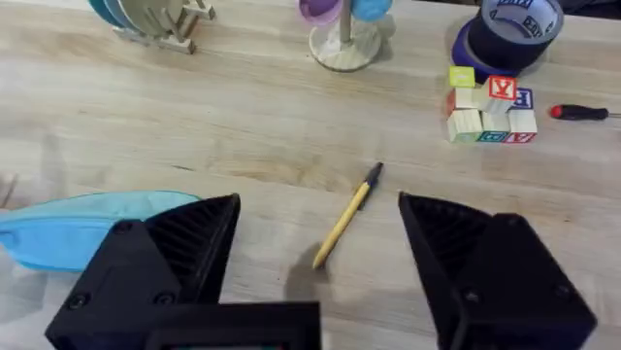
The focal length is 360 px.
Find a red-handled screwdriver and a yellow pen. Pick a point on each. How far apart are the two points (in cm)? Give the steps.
Red-handled screwdriver: at (581, 113), depth: about 43.2 cm
Yellow pen: at (346, 214), depth: about 40.7 cm
Gap across the image: about 31.2 cm
Depth gap = 43.2 - 40.7 = 2.5 cm
Distance = sqrt(gap across the image^2 + depth gap^2) = sqrt(31.2^2 + 2.5^2) = 31.3 cm
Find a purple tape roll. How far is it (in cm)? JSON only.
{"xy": [461, 52], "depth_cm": 46.2}
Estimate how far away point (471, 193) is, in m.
0.417
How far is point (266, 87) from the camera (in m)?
0.487
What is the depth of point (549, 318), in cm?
9.8
